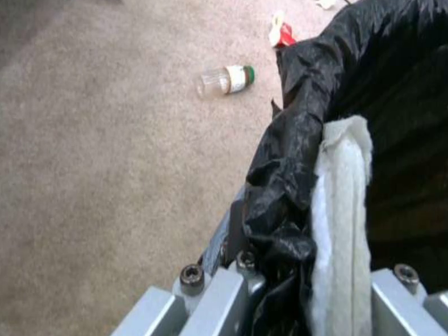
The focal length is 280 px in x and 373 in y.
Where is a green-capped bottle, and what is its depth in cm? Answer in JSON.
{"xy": [226, 80], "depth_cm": 73.3}
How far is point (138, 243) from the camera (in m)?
0.495
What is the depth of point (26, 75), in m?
0.613
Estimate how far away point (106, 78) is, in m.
0.673
